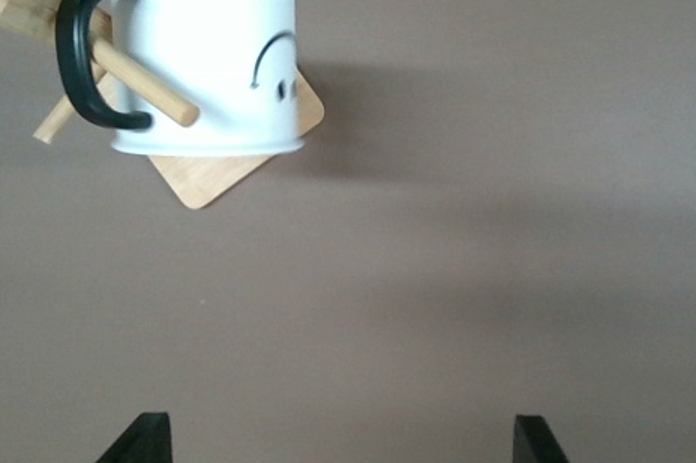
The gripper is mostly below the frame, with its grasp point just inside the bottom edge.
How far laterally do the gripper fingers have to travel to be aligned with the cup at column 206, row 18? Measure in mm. Left by 62 mm.
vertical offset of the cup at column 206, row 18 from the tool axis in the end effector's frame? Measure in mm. Up by 142 mm.
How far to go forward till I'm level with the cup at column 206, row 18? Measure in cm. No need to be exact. About 9 cm.
